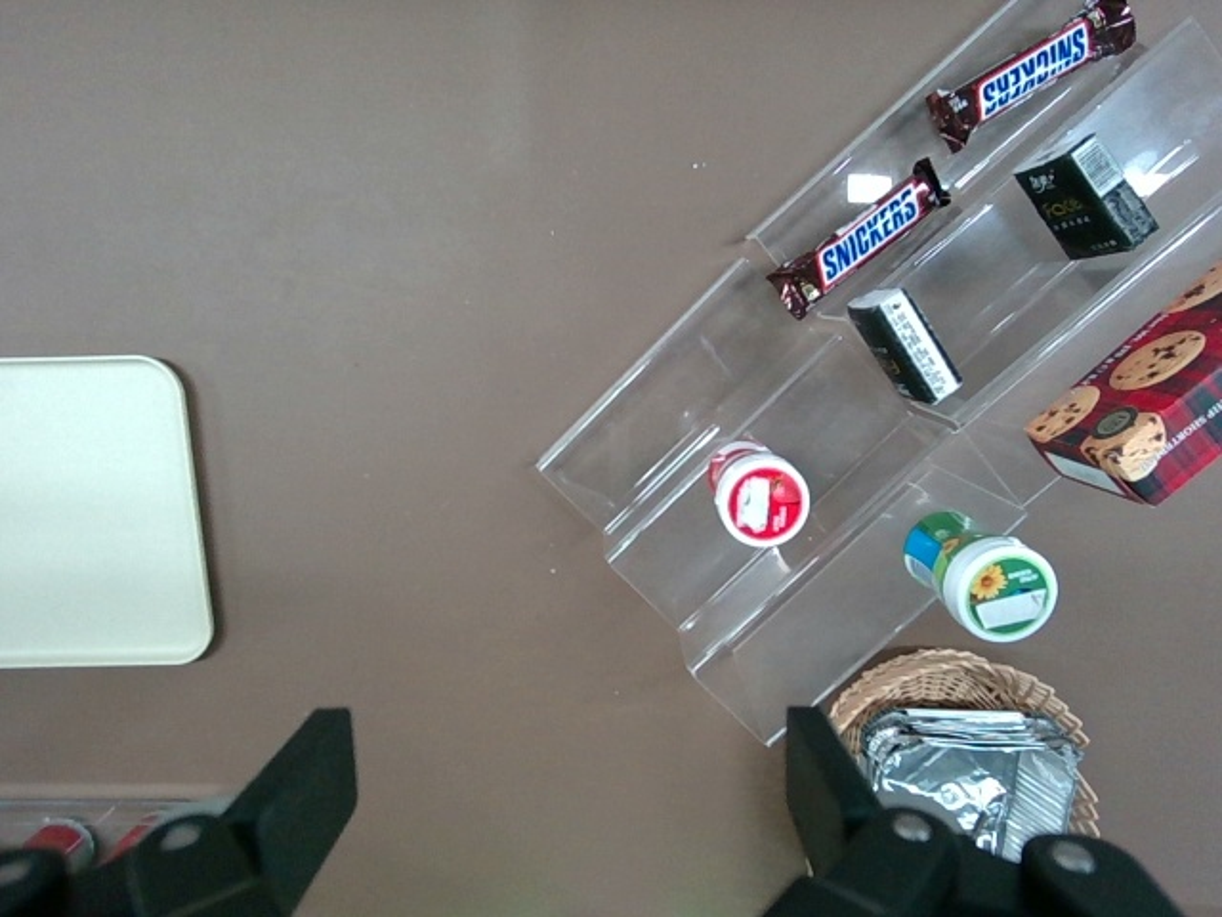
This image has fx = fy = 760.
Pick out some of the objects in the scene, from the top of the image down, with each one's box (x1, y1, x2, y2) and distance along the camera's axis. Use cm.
clear plastic display rack: [538, 0, 1222, 743]; 54.5 cm
chocolate bar: [768, 159, 951, 319]; 50.2 cm
red white jar: [708, 441, 811, 548]; 41.2 cm
green white jar: [905, 512, 1058, 642]; 37.0 cm
wicker basket: [831, 650, 1100, 837]; 61.4 cm

